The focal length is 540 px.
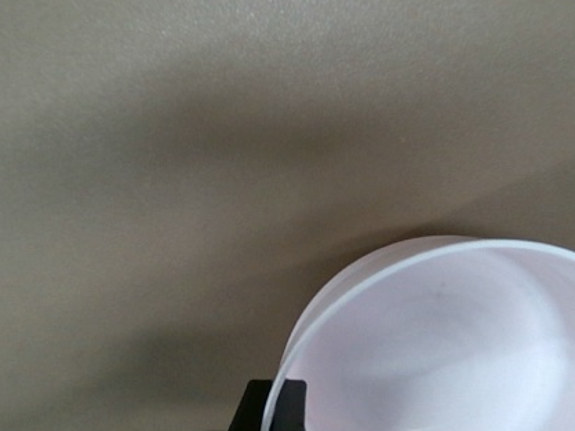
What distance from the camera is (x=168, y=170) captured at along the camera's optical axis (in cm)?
16.5

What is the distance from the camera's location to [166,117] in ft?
0.53

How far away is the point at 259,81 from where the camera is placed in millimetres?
158

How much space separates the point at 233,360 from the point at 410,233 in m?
0.07

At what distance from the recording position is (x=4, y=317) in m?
0.18

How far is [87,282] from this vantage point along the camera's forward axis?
17.5cm

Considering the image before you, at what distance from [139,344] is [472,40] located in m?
0.14

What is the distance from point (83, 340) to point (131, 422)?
1.37 inches

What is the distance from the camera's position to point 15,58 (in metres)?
0.16

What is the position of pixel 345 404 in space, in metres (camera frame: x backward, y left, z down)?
(-0.190, -0.021, 0.067)

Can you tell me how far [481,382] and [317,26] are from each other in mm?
134

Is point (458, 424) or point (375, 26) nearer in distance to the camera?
point (375, 26)

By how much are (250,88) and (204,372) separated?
9.7 cm

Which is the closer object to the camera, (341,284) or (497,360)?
(341,284)

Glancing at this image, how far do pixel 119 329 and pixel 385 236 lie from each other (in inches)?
3.68

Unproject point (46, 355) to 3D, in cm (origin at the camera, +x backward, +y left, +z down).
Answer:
(-18.3, 8.1, 4.7)

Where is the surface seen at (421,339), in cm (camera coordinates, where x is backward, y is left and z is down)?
(-18.5, -4.7, 4.3)

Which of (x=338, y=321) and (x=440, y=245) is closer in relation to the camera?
(x=440, y=245)

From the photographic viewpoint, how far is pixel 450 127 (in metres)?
0.16

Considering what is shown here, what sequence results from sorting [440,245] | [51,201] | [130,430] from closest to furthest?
1. [440,245]
2. [51,201]
3. [130,430]

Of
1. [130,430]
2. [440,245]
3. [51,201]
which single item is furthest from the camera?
[130,430]

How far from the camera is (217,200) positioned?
16.8cm

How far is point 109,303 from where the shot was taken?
0.582 feet
